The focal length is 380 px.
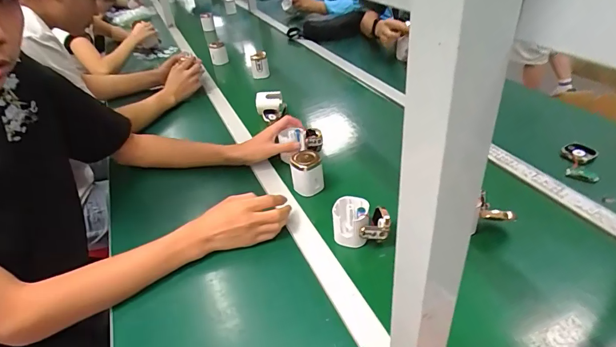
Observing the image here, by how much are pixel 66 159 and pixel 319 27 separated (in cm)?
124.2

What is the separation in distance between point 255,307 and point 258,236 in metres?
0.127

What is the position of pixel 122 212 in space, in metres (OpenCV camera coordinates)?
(-0.452, 0.096, 0.929)

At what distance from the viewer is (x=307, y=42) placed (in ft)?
5.567

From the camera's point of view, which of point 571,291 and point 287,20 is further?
point 287,20

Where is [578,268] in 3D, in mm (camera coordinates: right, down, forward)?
(423, 148, 595)

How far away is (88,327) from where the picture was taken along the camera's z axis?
0.650m

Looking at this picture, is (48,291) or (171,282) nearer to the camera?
(48,291)

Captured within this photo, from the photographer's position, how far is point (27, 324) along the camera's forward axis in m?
0.511

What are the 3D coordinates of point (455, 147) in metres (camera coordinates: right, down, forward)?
(0.084, -0.015, 0.217)

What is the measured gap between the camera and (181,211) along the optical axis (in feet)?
3.016

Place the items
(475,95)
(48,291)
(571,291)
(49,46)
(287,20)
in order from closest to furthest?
(475,95)
(48,291)
(571,291)
(49,46)
(287,20)

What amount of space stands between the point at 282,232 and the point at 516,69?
2.122 meters

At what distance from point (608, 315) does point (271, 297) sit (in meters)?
0.496

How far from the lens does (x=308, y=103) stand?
5.938 feet

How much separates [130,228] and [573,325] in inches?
36.00

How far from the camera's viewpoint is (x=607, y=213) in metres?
0.642

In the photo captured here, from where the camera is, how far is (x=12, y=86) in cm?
66.1

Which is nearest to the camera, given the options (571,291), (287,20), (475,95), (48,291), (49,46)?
(475,95)

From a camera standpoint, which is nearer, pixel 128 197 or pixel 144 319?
pixel 144 319

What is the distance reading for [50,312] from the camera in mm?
525

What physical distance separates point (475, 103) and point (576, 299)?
21.42 inches

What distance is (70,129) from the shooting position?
0.806 m
